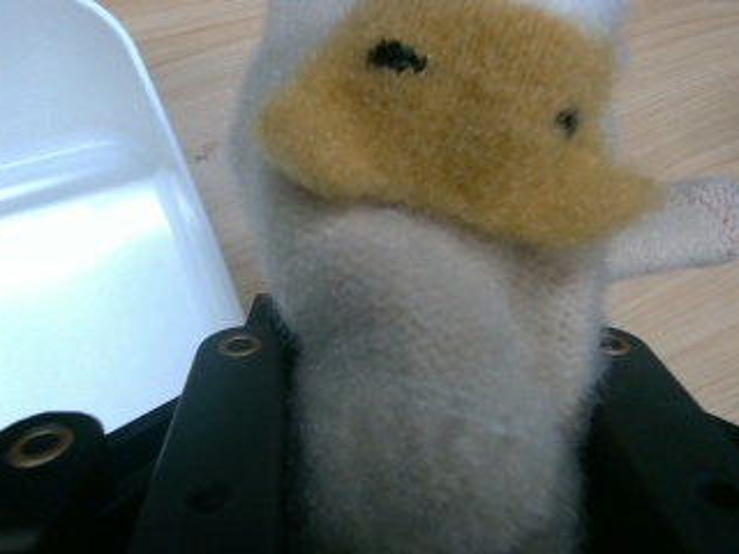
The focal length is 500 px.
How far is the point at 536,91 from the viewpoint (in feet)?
0.230

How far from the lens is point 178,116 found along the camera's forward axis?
0.848 ft

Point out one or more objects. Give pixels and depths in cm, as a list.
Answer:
- tray [21,287]: 22.7 cm

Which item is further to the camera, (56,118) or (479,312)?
(56,118)

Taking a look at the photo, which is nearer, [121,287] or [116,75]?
[116,75]

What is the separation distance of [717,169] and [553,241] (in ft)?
1.050

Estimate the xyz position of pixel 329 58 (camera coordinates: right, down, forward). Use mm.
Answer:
(-6, -32, 74)

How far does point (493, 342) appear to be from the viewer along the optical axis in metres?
0.068

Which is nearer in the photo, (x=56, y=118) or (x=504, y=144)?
(x=504, y=144)

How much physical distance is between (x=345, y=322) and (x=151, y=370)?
0.191 metres

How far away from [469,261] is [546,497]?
0.032 meters

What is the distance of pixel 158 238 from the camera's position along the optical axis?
244mm

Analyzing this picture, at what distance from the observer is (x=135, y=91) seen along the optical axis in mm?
197

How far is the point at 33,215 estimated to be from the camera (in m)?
0.234

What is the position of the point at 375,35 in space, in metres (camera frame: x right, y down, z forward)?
(0.001, -0.035, 0.072)

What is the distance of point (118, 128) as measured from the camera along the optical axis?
241mm

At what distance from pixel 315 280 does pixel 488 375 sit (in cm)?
2.8

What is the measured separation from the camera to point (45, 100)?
212 mm
